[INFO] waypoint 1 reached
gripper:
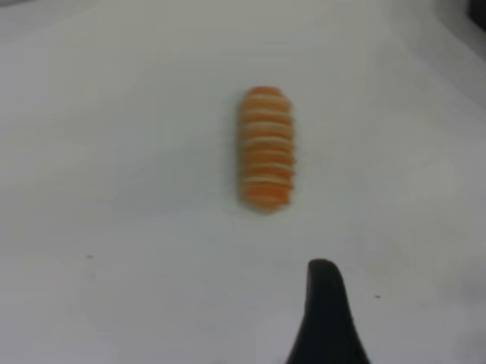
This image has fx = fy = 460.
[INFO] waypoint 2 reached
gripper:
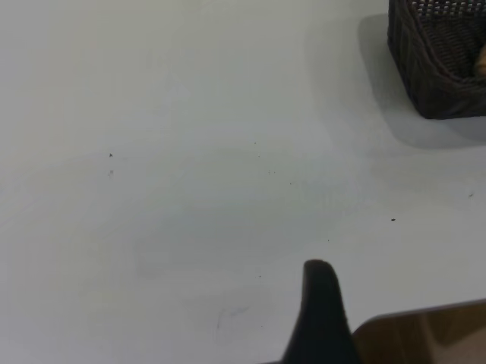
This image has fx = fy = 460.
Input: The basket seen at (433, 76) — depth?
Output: Approximately 42.0 centimeters
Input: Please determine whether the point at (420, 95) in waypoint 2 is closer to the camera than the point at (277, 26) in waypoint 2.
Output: Yes
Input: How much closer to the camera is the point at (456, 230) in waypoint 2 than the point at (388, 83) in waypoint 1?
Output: 11.0 centimeters
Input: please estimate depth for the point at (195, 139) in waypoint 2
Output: Approximately 50.6 centimeters
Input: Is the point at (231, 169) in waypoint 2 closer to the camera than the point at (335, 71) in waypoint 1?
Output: Yes
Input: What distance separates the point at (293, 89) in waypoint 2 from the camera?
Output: Approximately 53.7 centimeters
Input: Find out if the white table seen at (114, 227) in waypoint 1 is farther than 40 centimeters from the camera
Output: Yes
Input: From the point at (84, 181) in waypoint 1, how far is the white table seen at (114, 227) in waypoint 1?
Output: Approximately 6.6 centimeters
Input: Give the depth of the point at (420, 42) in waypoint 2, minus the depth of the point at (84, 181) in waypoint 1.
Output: -8.7 centimeters
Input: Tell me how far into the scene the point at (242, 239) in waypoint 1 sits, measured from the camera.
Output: Approximately 49.6 centimeters
